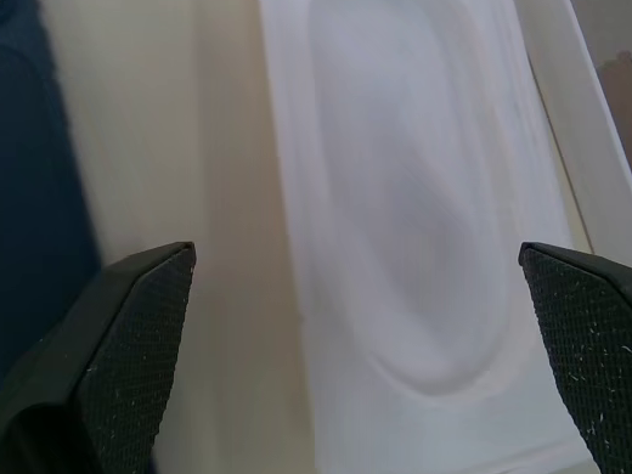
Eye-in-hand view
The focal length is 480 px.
In terms of distance to the camera, which is greater: the surface at (492, 10) or the surface at (319, 136)?
=> The surface at (492, 10).
How far is the white insert at (412, 229) from me, looking through this camera? Measure in cm. Roughly is fine.
=> ~14 cm.
Which is at less depth: the surface at (376, 134) or the surface at (66, 342)?
=> The surface at (66, 342).
Now find how far the surface at (376, 134) is from the white insert at (412, 229). Measure in cm. Roughly is fine.
=> ~3 cm.
Check whether the distance from the camera to the surface at (477, 223) exceeds 8 cm. (Y/N)
=> Y.
